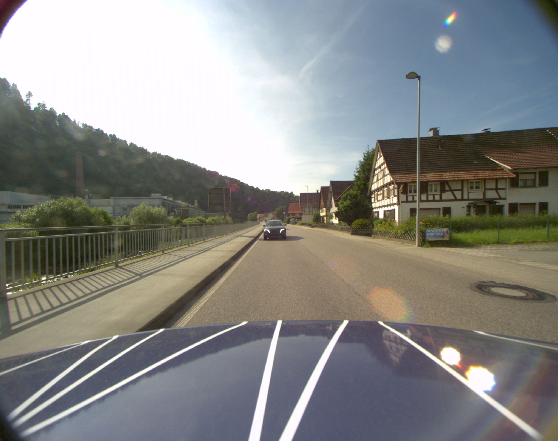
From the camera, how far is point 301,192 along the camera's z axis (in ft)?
220

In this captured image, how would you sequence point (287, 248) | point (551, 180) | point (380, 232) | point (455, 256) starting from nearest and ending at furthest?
point (455, 256)
point (287, 248)
point (380, 232)
point (551, 180)

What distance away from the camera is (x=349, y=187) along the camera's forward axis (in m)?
37.6

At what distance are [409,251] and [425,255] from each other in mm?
997

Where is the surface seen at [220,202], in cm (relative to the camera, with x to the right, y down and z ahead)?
(-597, -207, 1968)

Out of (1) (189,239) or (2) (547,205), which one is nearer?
(1) (189,239)

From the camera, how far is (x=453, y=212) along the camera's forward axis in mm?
17509

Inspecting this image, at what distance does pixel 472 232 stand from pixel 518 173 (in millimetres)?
9972

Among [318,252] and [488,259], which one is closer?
[488,259]

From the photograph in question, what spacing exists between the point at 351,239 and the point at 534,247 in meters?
8.67

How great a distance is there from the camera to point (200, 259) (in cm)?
768

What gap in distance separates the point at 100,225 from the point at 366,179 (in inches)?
1819

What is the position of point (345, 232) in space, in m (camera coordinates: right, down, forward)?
(6.52, 0.94, 19.56)

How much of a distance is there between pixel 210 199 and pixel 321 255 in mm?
14216

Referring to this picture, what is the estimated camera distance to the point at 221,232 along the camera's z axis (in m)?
17.3

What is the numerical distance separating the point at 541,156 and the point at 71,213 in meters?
60.3

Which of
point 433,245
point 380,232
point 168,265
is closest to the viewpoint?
point 168,265

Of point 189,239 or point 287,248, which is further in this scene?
point 287,248

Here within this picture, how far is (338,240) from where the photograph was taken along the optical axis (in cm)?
1510

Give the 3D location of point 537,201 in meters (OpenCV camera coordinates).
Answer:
(21.62, -1.80, 16.43)

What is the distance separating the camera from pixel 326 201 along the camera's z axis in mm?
50151

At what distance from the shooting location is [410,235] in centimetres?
1004

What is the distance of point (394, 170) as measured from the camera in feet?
63.0
